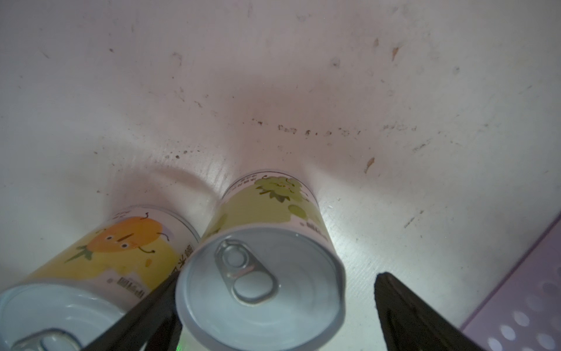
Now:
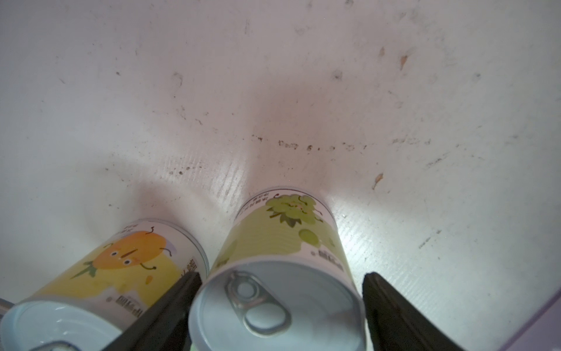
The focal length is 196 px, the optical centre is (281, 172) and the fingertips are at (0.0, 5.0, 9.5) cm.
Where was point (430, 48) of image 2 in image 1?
[418, 42]
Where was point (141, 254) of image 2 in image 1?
[138, 238]
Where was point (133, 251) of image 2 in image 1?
[129, 235]
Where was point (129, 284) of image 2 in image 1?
[128, 266]
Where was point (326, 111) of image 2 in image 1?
[324, 97]
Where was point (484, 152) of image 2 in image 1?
[461, 139]
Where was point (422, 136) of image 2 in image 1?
[409, 123]
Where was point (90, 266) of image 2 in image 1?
[85, 250]
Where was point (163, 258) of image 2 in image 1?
[161, 243]
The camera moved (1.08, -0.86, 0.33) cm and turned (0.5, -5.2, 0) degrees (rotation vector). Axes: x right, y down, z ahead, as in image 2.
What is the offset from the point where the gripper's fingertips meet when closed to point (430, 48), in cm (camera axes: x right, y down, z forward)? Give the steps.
In image 1: (418, 42)
Lens distortion: small
Corrected for the turn = (418, 42) rotated by (-0.5, 5.2, 0) degrees = (445, 35)
Shift in x = 445 − 430 = 15 px
Pixels from centre = 445 − 281 = 164 px
Depth = (focal length × move right − pixels from centre × move ahead) ÷ shift = (196 × 1.08 − 164 × 0.33) ÷ 15 = (211.68 − 54.12) ÷ 15 = 157.56 ÷ 15 = 10.5 cm
Right of the camera ≈ 8.0 cm
Down from the camera ≈ -6.2 cm
Offset = (right, down, depth) − fingertips = (8.0, -6.2, 10.5) − (0.0, 5.0, 9.5) = (8.0, -11.2, 1.0) cm
Would closing now pinch that exact spot? no
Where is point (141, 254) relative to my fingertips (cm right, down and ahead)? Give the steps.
In image 1: (138, 238)
Lens distortion: small
Corrected for the turn = (138, 238) rotated by (-0.5, 5.2, 0) degrees = (163, 236)
Shift in x = 163 − 141 = 22 px
Pixels from centre = 163 − 281 = -118 px
Depth = (focal length × move right − pixels from centre × move ahead) ÷ shift = (196 × 1.08 − (-118) × 0.33) ÷ 22 = (211.68 − (-38.94)) ÷ 22 = 250.62 ÷ 22 = 11.4 cm
Right of the camera ≈ -8.1 cm
Down from the camera ≈ 4.5 cm
Offset = (right, down, depth) − fingertips = (-8.1, 4.5, 11.4) − (0.0, 5.0, 9.5) = (-8.1, -0.5, 1.9) cm
Would closing now pinch that exact spot? no
